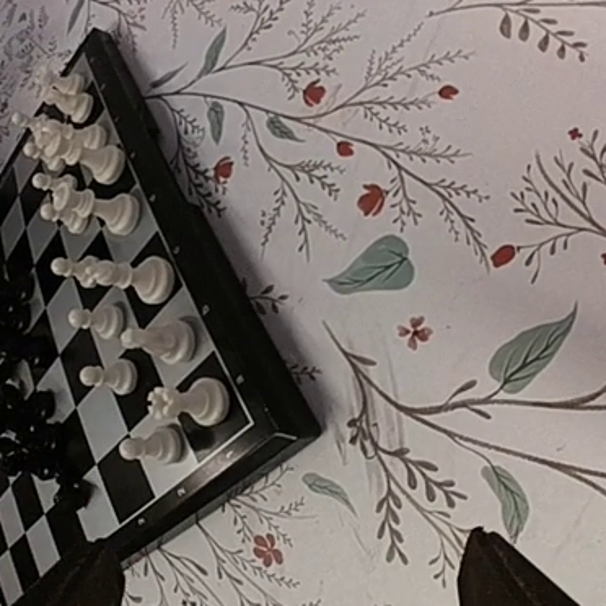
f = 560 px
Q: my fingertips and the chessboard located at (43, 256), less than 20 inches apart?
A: yep
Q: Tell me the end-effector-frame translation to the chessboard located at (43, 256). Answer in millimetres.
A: left 135; down 24; forward 214
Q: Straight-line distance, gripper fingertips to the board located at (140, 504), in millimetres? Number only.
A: 142
